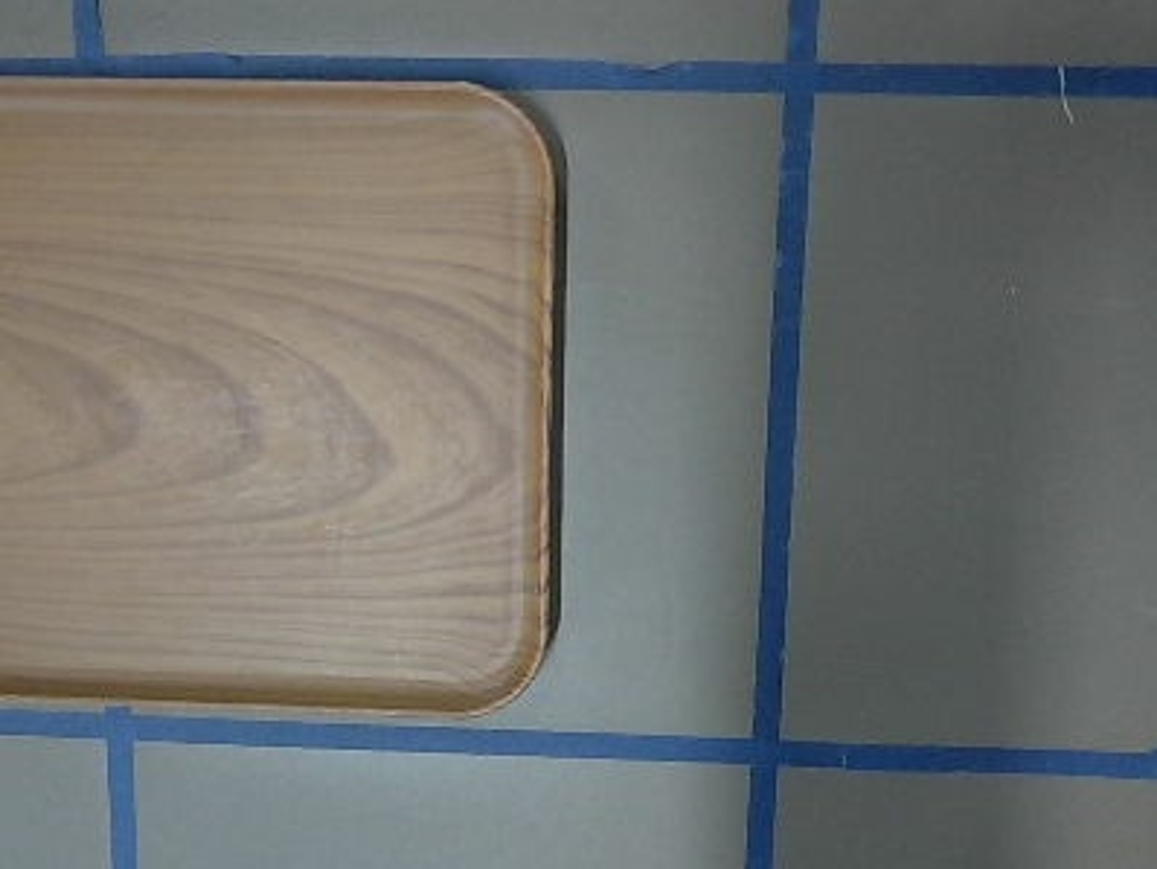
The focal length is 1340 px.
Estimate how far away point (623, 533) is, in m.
0.483
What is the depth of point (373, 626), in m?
0.493
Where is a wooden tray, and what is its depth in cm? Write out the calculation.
Pixel: (109, 387)
Opposite edges: (109, 694), (117, 81)
Size in the image = √((117 - 109)² + (694 - 81)²) = 613 px
Physical size ≈ 22.3 cm
Distance = focal length × physical size / size in the image = 1340 × 22.3 / 613 = 48.7 cm
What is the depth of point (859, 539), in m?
0.479
